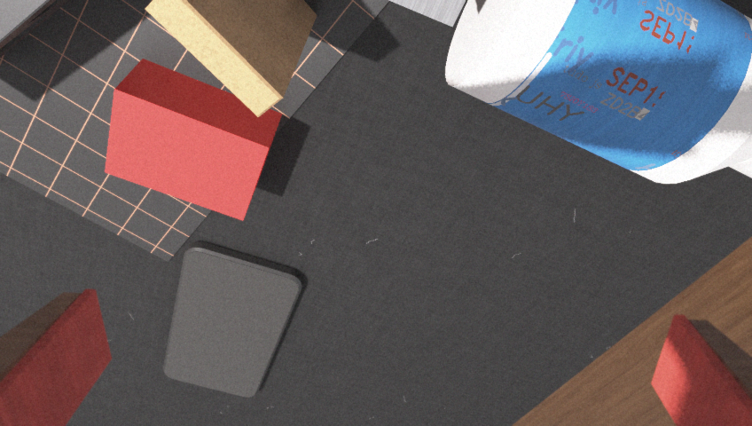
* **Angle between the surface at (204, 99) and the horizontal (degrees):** 90 degrees
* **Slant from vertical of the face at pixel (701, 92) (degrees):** 67 degrees
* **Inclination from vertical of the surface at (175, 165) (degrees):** 90 degrees
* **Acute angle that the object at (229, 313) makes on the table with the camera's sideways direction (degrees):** 70 degrees
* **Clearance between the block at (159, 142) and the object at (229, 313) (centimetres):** 6 cm
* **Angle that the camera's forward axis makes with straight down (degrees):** 41 degrees
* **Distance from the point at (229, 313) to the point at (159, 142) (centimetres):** 15 cm
